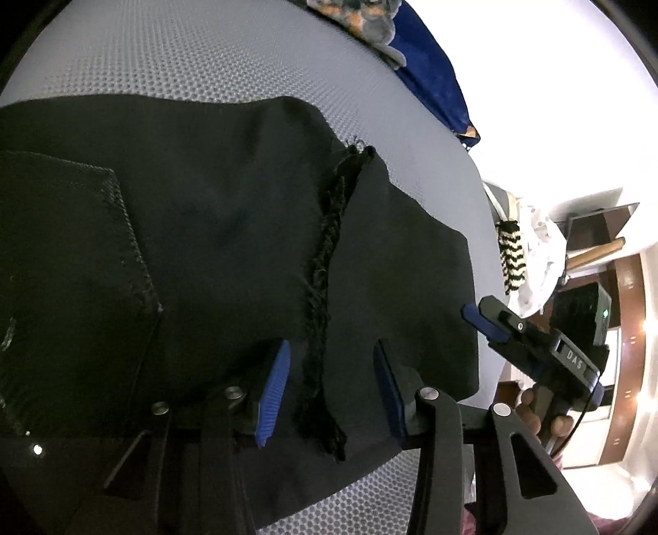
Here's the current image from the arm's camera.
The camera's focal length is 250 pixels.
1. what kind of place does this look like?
indoors, a lit room in a home
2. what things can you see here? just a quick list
dark garment, gripper jaws, another handheld gripper, a hand, patterned cloth
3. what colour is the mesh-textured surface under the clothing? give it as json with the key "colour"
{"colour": "grey"}
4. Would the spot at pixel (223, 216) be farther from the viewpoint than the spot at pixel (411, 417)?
yes
